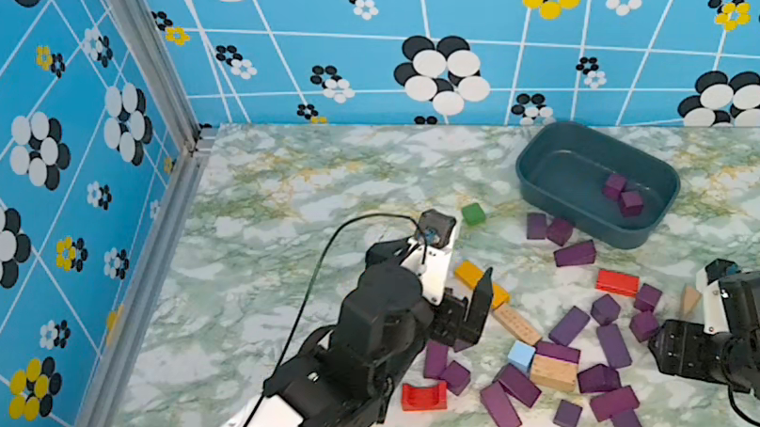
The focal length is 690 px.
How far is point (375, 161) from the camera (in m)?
1.193
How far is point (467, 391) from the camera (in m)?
0.930
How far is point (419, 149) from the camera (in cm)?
121.0
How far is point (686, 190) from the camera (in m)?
1.154
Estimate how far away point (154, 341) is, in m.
0.979
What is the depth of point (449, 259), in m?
0.686
